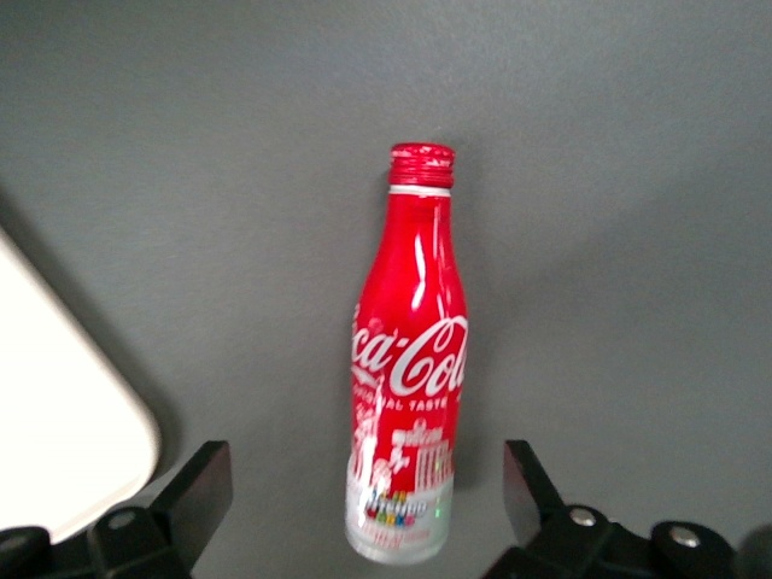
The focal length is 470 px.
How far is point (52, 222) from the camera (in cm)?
22.1
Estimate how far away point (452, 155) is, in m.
0.187
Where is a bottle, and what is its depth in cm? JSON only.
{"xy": [407, 375], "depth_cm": 18.2}
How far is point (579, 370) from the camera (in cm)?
24.1
